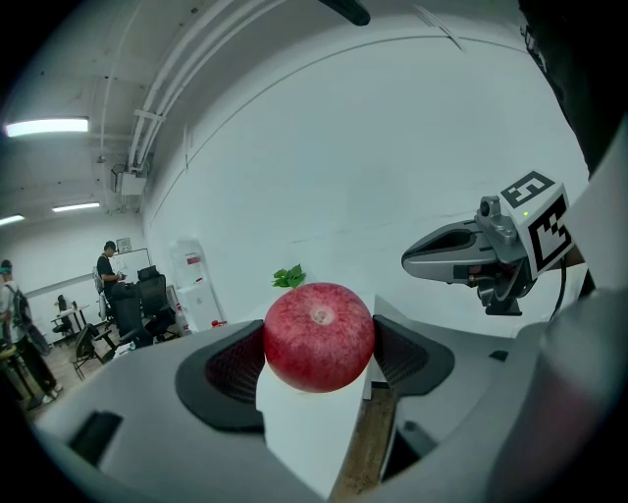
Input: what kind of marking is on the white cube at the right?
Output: Black-and-white square fiducial markers
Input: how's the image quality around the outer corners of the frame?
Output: The corners go dark from heavy fisheye vignetting.
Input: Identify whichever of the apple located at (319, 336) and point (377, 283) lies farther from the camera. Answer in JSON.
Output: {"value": "point (377, 283)"}
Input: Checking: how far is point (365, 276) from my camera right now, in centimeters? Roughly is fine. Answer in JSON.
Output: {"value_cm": 70}
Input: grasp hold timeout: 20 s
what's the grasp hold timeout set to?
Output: 20 s
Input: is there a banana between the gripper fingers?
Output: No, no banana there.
